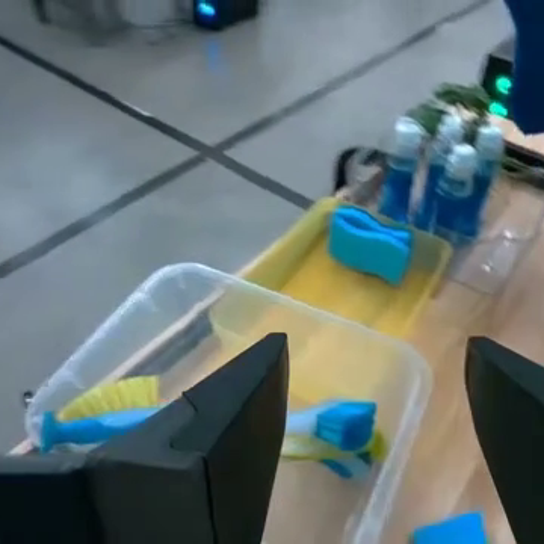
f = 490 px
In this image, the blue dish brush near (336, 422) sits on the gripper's left.
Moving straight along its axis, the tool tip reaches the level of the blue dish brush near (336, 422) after 24 centimetres.
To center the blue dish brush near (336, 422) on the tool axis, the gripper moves 2 centimetres left and 19 centimetres down.
